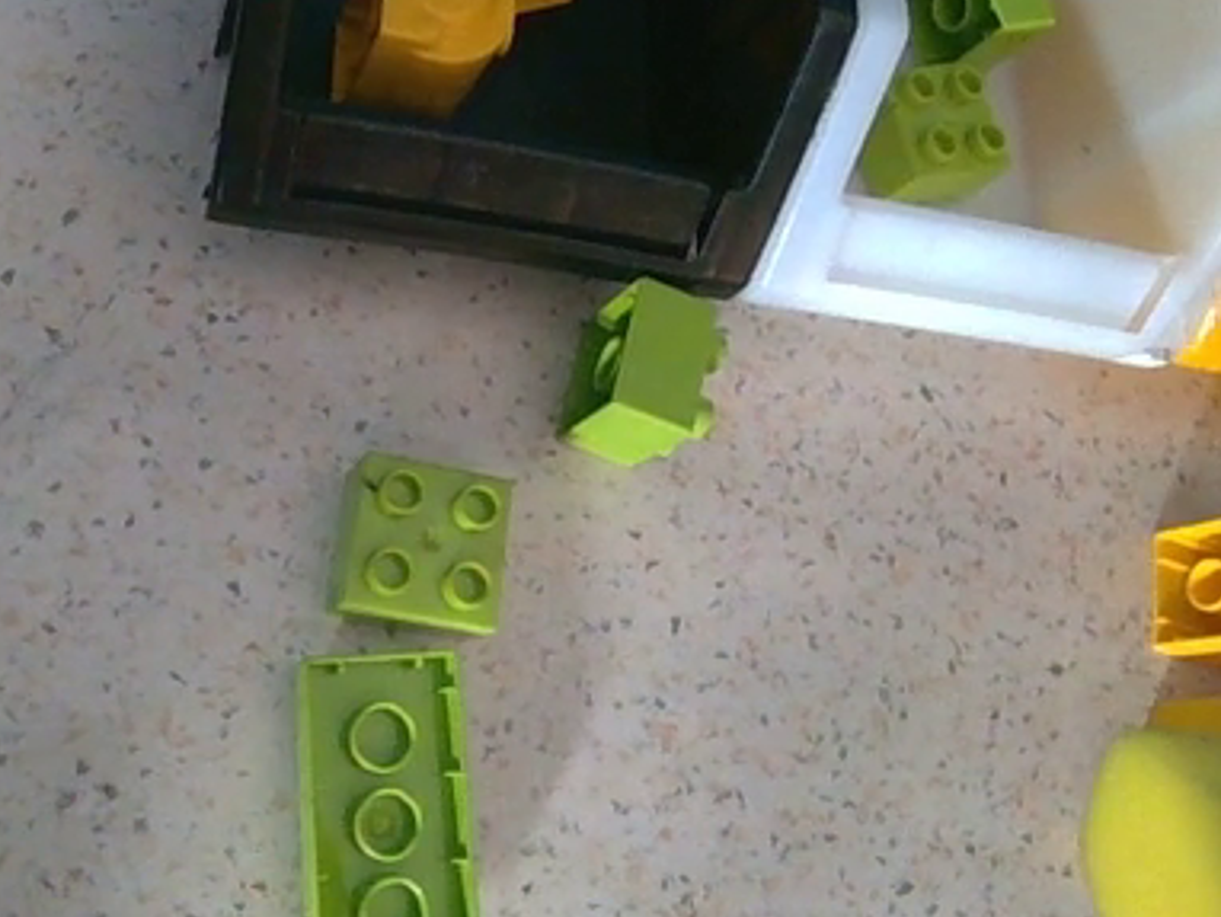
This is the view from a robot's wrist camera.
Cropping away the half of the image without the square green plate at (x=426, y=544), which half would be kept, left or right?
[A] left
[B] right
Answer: [A]
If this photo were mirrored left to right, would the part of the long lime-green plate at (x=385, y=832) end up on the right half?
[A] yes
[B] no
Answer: [A]
